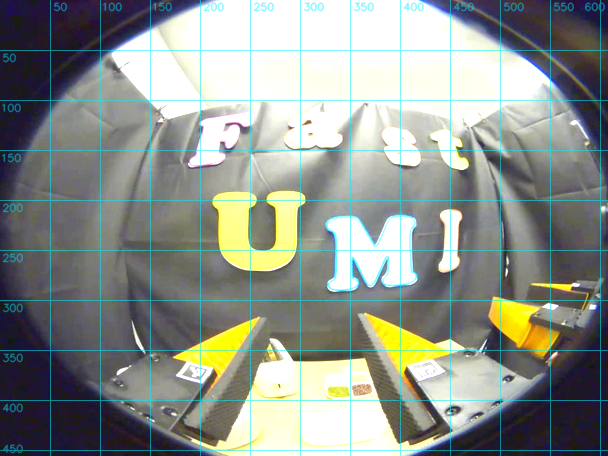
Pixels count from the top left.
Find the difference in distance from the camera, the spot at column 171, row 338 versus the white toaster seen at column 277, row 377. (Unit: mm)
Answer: 116
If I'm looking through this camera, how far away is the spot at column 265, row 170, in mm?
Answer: 631
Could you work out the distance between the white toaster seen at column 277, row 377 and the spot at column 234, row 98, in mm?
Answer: 2205
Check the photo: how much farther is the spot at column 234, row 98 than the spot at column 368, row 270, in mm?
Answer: 842
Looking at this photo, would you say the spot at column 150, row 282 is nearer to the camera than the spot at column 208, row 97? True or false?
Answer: true
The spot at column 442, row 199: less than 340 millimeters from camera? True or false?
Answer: false
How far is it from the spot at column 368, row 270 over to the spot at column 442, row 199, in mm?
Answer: 415
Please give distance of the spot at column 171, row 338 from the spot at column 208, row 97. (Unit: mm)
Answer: 2101
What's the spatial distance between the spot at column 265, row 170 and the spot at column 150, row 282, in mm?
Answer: 625
